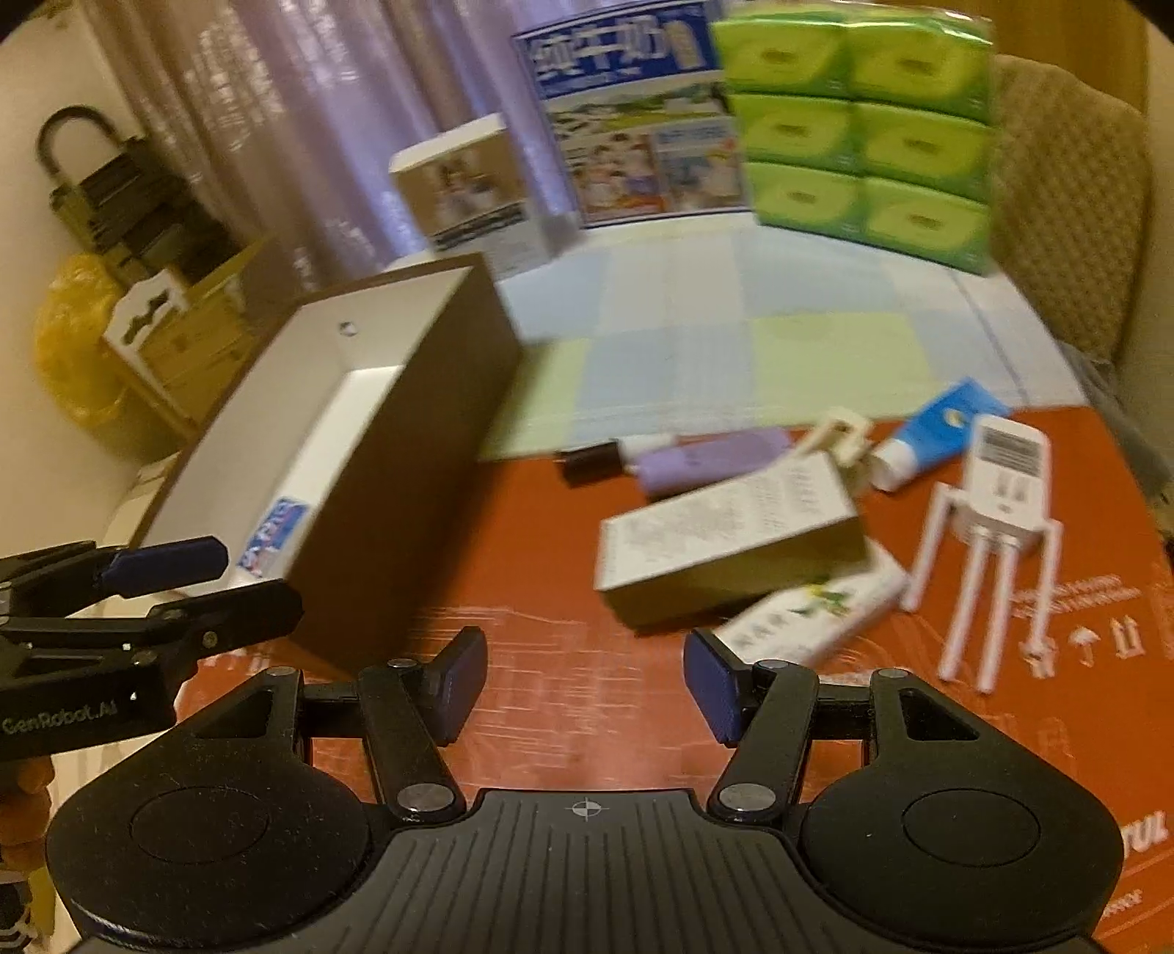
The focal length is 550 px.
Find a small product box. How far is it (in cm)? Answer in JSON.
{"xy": [772, 528], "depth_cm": 26.4}
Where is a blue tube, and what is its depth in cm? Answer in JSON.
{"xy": [935, 435], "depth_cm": 31.8}
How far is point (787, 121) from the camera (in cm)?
41.2
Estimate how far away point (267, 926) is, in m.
0.032
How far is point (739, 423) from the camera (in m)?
0.390
